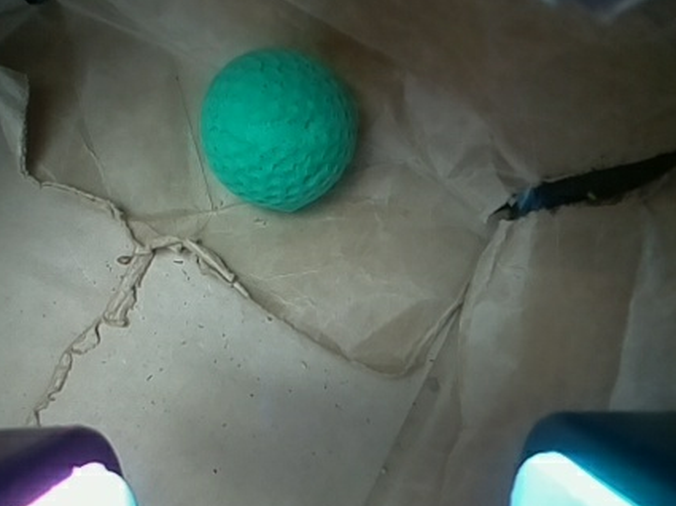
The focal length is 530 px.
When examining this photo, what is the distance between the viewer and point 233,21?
0.146 metres

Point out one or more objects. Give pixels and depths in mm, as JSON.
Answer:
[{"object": "ball", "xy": [279, 129], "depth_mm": 122}]

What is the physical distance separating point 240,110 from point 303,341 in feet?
0.208

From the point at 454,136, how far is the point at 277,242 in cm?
5.6

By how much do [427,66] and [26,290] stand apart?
12.5 centimetres

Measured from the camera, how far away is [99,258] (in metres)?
0.147

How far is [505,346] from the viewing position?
0.136 meters

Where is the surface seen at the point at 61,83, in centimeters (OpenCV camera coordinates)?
(-8.0, -5.0, 14.8)

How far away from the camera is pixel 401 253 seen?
14.8 centimetres

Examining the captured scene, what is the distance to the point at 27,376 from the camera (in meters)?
0.139

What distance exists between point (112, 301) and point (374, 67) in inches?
3.81

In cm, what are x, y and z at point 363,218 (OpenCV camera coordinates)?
(0.7, -1.0, 15.0)

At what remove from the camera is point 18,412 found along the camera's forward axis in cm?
13.7

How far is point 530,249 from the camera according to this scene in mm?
136

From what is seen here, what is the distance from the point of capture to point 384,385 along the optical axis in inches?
5.64
